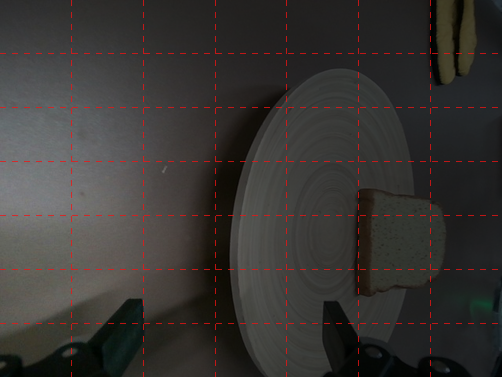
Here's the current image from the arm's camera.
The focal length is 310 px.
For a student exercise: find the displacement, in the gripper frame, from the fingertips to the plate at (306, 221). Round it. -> Right 6 cm, up 2 cm and forward 12 cm.
